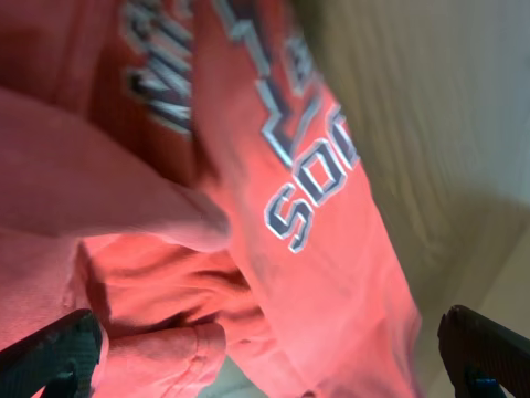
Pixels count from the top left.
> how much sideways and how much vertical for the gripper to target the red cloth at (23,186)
left: 6.3 centimetres; up: 3.5 centimetres
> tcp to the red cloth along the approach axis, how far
approx. 1.3 centimetres
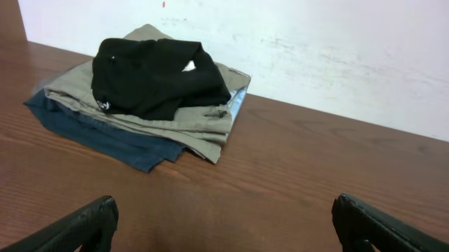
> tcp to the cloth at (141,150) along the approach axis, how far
approx. 20.6 centimetres
